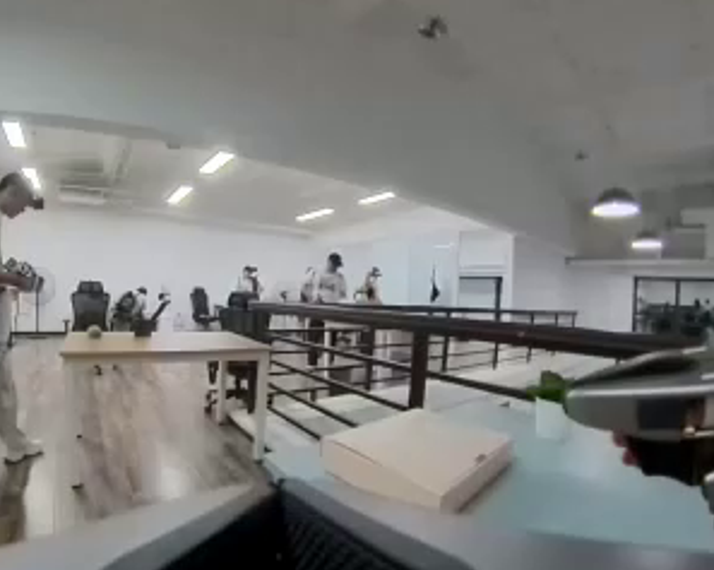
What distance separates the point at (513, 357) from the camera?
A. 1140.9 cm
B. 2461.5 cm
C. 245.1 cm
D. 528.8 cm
D. 528.8 cm
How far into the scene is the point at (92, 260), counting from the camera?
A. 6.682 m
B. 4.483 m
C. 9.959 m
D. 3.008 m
B. 4.483 m
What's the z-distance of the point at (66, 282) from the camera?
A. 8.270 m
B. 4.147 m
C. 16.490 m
B. 4.147 m
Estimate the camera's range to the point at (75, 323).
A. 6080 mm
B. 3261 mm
B. 3261 mm
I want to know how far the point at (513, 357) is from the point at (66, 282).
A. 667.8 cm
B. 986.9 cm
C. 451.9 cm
A. 667.8 cm
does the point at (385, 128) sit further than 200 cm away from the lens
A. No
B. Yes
B. Yes
